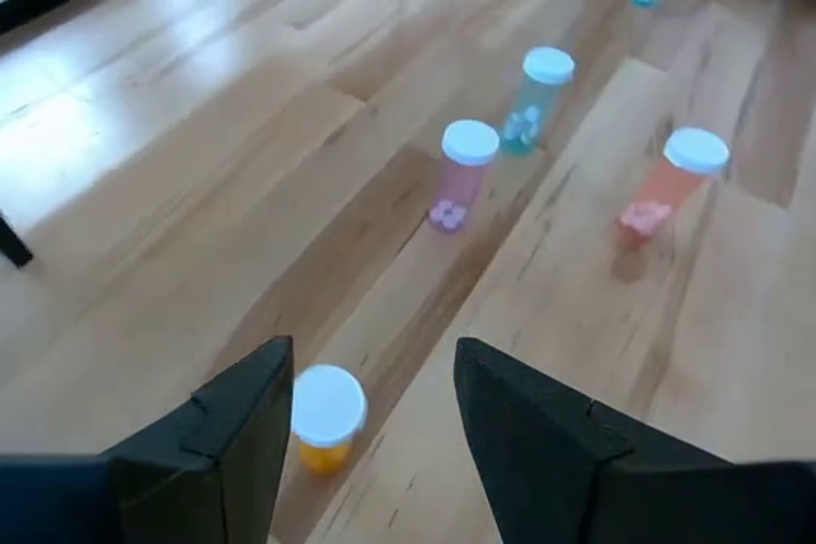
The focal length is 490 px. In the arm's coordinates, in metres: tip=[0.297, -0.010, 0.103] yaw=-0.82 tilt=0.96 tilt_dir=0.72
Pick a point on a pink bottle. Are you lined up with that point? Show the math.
Pink bottle: at (472, 141)
Going straight down, the gripper lands at: (353, 484)
Error right in the picture ~ 0.055 m
Error up in the picture ~ 0.140 m
Picture right, in the arm's axes = (cos(yaw), sin(yaw)) = (cos(-0.82), sin(-0.82)) = (0.682, -0.731)
Picture up, in the arm's axes = (-sin(yaw), cos(yaw)) = (0.731, 0.682)
Move = error right * picture right + error up * picture up = 0.055 * (0.682, -0.731) + 0.140 * (0.731, 0.682) = (0.140, 0.055) m
New position = tip + move = (0.297, -0.010) + (0.140, 0.055) = (0.437, 0.045) m
Length of the move = sqrt(0.140**2 + 0.055**2) = 0.150 m
Lined up (within 0.02 m)? 0.150 >= 0.02, so no
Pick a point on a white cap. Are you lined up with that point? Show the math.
White cap: at (327, 398)
Going straight down, the gripper lands at: (353, 484)
Error right in the picture ~ -0.013 m
Error up in the picture ~ 0.014 m
Picture right, in the arm's axes = (cos(yaw), sin(yaw)) = (cos(-0.82), sin(-0.82)) = (0.682, -0.731)
Picture up, in the arm's axes = (-sin(yaw), cos(yaw)) = (0.731, 0.682)
Move = error right * picture right + error up * picture up = -0.013 * (0.682, -0.731) + 0.014 * (0.731, 0.682) = (0.001, 0.019) m
New position = tip + move = (0.297, -0.010) + (0.001, 0.019) = (0.298, 0.009) m
Length of the move = sqrt(0.001**2 + 0.019**2) = 0.019 m
Lined up (within 0.02 m)? 0.019 < 0.02, so yes
